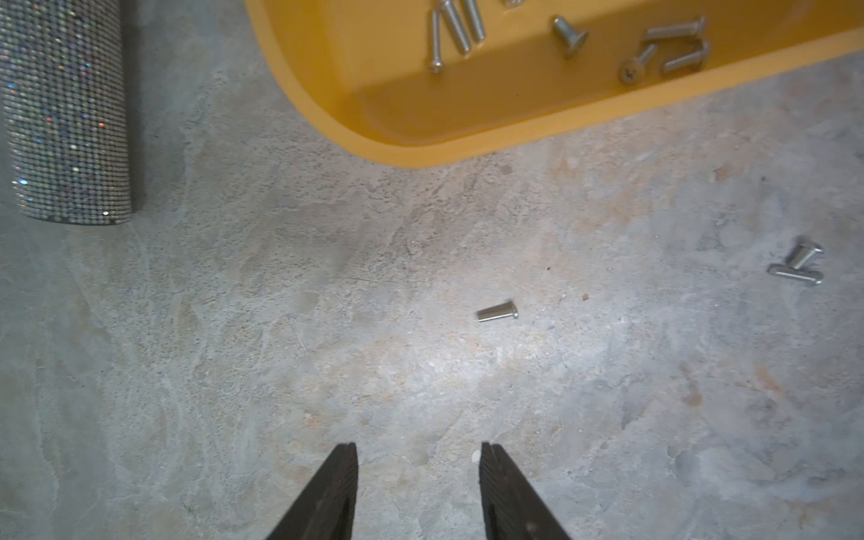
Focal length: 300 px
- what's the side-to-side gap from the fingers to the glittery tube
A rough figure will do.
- 16 cm to the left
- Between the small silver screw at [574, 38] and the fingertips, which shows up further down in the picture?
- The fingertips
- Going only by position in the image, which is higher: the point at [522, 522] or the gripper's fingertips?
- The gripper's fingertips
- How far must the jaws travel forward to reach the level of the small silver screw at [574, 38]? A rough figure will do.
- Roughly 11 cm
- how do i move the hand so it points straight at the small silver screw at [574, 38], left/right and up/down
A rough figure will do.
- 7 cm to the right; 12 cm up
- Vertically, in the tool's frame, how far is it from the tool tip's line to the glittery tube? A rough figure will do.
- 7 cm up
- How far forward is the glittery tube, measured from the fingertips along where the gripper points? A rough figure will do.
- Roughly 8 cm
